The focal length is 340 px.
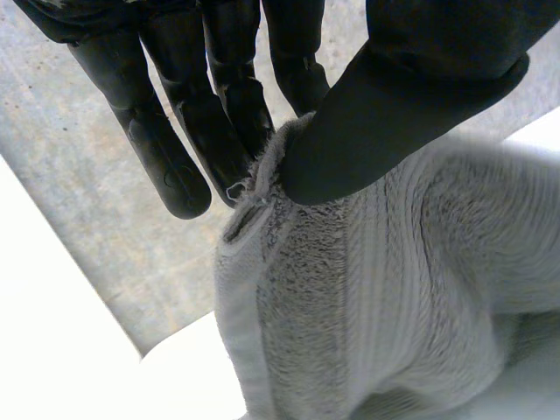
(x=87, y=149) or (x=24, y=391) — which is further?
(x=87, y=149)

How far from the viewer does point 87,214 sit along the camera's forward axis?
0.69 metres

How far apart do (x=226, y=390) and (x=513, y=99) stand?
883 millimetres

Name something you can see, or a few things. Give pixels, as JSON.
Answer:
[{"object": "towel", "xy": [350, 289]}]

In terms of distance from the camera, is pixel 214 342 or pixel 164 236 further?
pixel 164 236

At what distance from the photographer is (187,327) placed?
0.74m

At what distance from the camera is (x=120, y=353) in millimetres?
654

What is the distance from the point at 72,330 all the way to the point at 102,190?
27.0cm

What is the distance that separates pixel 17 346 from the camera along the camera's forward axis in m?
0.45

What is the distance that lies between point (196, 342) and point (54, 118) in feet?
1.67

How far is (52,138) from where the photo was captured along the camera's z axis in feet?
2.16

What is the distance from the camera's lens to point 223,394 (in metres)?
0.46

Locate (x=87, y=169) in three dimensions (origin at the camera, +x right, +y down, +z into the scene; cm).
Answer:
(-38.4, -8.7, 67.7)

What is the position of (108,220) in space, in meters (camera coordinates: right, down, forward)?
(-0.352, 0.015, 0.696)

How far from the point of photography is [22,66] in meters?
0.64

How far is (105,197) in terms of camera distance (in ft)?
2.26

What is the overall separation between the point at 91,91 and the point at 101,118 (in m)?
0.05

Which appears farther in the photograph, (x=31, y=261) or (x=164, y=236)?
(x=164, y=236)
